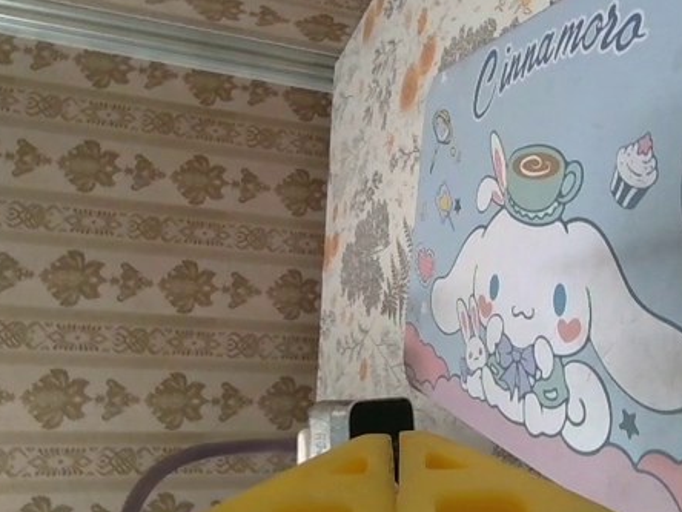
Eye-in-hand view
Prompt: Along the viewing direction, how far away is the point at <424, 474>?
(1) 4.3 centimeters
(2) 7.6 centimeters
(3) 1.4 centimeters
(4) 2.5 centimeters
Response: (2)

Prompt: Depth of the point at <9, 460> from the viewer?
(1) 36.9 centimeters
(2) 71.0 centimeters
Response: (2)

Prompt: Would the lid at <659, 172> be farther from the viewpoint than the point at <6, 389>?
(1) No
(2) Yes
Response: (1)

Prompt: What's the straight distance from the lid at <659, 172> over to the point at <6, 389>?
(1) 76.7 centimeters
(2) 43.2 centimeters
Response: (1)

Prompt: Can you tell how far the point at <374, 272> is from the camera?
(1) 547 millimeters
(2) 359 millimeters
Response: (1)

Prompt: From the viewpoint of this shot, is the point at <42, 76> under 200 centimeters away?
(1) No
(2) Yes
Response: (2)

